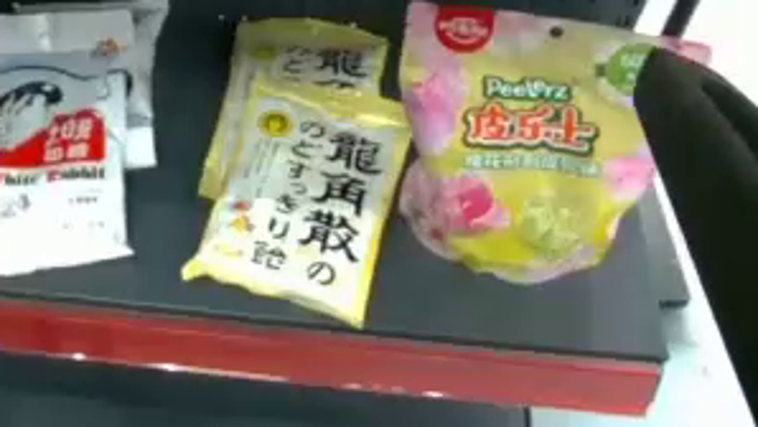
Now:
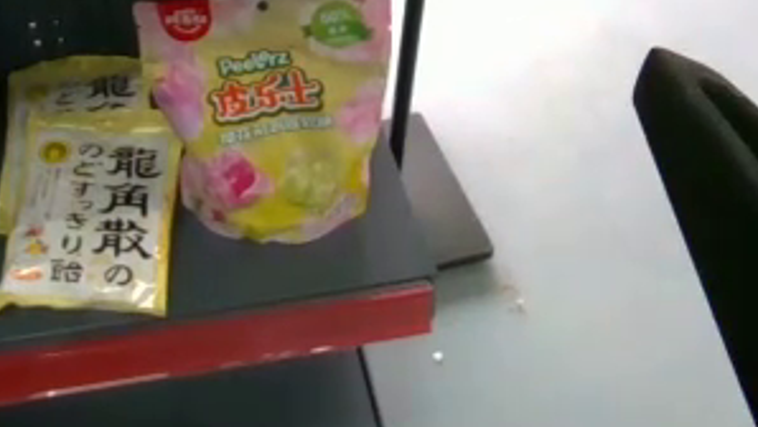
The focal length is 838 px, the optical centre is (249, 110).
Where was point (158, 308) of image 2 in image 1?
[355, 318]
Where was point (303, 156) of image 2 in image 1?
[552, 198]
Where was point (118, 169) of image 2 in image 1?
[337, 156]
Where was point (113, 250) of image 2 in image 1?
[319, 244]
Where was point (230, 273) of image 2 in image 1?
[435, 297]
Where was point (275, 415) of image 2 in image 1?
[421, 419]
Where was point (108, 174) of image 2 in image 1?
[326, 159]
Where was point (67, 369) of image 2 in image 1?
[248, 354]
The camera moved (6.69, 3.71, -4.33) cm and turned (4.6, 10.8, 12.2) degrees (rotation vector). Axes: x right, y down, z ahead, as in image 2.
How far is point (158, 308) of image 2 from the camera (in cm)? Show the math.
Match in image 1: (355, 318)
Lens distortion: small
Corrected for the turn = (355, 318) rotated by (-4.6, -10.8, -12.2) degrees = (247, 377)
Parallax in x = 247 - 158 = 89 px
Pixels from centre = 247 - 249 = -2 px
Depth = (focal length × move right - pixels from centre × move ahead) / parallax = (838 × 6.69 - (-2) × (-4.33)) / 89 = (5606.22 - 8.66) / 89 = 5597.56 / 89 = 62.9 cm
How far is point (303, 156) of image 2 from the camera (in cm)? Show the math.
Match in image 1: (552, 198)
Lens distortion: small
Corrected for the turn = (552, 198) rotated by (-4.6, -10.8, -12.2) degrees = (404, 213)
Parallax in x = 404 - 303 = 101 px
Pixels from centre = 404 - 249 = 155 px
Depth = (focal length × move right - pixels from centre × move ahead) / parallax = (838 × 6.69 - 155 × (-4.33)) / 101 = (5606.22 - (-671.15)) / 101 = 6277.37 / 101 = 62.2 cm
